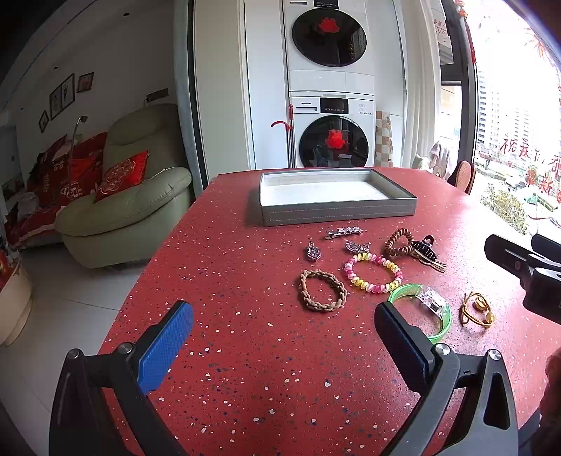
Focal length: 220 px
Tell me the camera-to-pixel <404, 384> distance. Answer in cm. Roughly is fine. 13 centimeters
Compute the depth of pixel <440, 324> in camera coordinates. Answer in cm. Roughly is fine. 17 centimeters
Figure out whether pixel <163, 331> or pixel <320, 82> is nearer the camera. Pixel <163, 331>
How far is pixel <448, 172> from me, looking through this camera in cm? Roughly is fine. 87 centimeters
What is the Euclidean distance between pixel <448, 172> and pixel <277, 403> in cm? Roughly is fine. 126 centimeters
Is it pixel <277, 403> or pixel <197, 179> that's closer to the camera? Pixel <277, 403>
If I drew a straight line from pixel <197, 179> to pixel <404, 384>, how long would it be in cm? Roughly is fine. 134 centimeters
